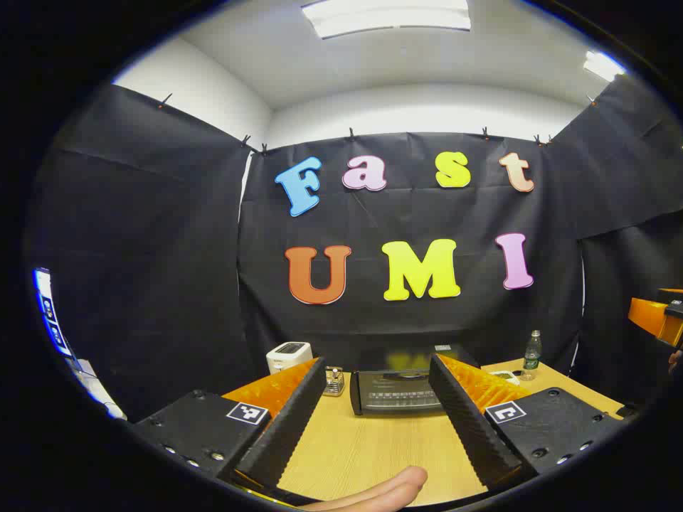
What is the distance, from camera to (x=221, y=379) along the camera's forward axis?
0.798 meters

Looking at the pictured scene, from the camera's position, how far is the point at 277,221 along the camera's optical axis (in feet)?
3.682

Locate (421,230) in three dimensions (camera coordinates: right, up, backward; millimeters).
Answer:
(359, 136, -977)

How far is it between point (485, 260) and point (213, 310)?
1248mm

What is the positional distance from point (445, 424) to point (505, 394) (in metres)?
0.564

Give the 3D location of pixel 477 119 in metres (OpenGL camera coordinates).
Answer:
(0.824, 1.035, -1.029)

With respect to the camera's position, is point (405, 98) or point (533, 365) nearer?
point (533, 365)

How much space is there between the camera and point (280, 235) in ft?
3.637

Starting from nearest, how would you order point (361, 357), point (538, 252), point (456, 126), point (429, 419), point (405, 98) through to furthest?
point (429, 419), point (361, 357), point (538, 252), point (456, 126), point (405, 98)

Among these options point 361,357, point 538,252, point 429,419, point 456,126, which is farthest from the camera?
point 456,126

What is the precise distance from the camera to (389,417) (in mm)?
482

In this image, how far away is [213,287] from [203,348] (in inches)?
12.53

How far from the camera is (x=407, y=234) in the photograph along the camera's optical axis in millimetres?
988

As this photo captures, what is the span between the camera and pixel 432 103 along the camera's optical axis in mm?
1282

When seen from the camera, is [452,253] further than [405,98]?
No

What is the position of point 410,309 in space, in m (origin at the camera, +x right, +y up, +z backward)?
(0.288, -0.262, -0.913)

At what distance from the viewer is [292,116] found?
1630 millimetres

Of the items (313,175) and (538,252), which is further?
(313,175)

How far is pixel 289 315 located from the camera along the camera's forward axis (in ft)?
3.359

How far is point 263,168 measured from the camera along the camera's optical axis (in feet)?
3.879

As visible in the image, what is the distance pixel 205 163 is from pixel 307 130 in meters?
0.986

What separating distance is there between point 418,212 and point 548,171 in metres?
0.862

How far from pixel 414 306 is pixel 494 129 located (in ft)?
4.188
